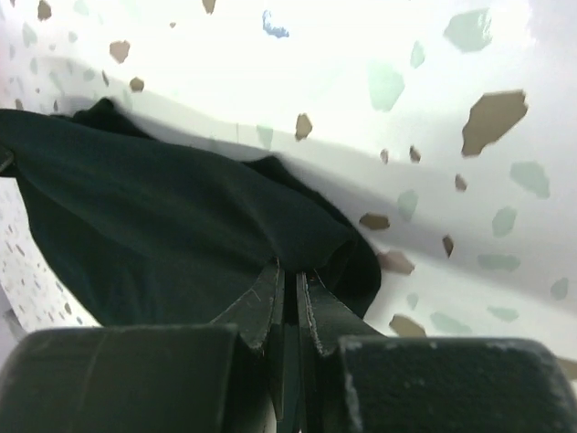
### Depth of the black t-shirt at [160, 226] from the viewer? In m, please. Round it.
0.19 meters

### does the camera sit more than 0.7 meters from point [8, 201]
No

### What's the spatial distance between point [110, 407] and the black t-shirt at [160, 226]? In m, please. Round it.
0.17 meters

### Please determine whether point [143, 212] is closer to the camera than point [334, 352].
No

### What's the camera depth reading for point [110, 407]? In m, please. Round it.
0.03 meters

